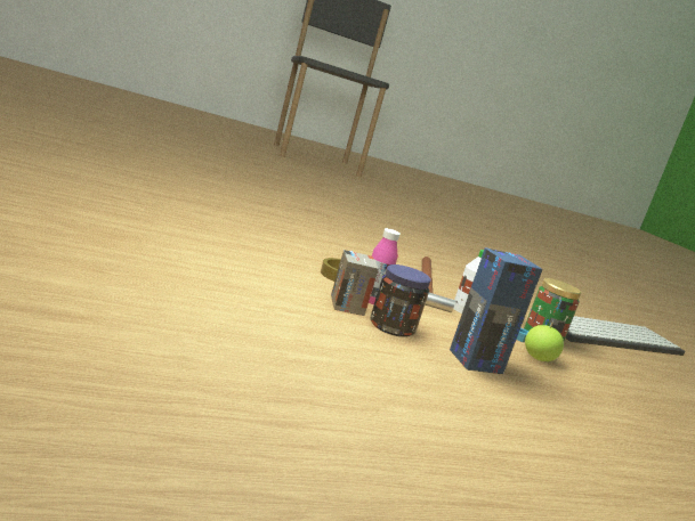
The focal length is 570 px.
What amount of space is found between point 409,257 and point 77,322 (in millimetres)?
923

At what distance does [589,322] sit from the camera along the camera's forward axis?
4.267 ft

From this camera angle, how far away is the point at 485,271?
88.8 cm

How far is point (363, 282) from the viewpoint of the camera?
979mm

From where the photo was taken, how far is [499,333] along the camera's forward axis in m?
0.884

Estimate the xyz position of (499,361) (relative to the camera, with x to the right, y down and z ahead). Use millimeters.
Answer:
(245, 164, 903)

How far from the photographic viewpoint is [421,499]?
561 mm

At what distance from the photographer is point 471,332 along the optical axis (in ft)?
2.939

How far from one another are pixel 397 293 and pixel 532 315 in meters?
0.348

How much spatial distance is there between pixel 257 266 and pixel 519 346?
0.524 m

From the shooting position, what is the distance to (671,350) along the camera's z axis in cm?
128.3

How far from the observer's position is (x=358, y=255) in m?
1.016

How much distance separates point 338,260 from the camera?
120.6 centimetres

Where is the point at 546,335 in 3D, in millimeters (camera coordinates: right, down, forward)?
(354, 134, 991)

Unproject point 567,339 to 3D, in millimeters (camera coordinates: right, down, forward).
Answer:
(468, 167, 1179)

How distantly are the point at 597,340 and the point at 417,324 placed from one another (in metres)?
0.488

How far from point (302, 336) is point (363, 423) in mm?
217

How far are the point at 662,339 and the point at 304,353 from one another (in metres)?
0.984
